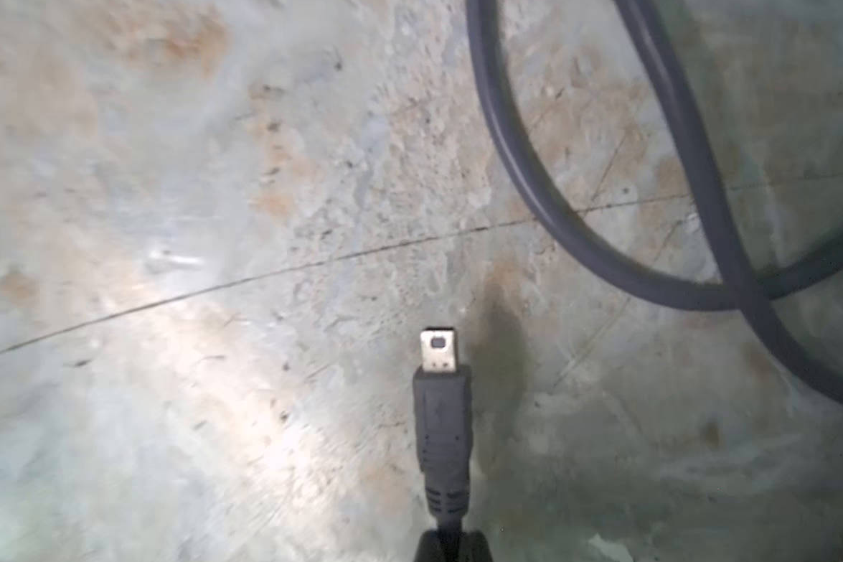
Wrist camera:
breadth of the small black connector = 10 mm
physical length of the small black connector = 36 mm
the small black connector depth from viewpoint = 86 mm
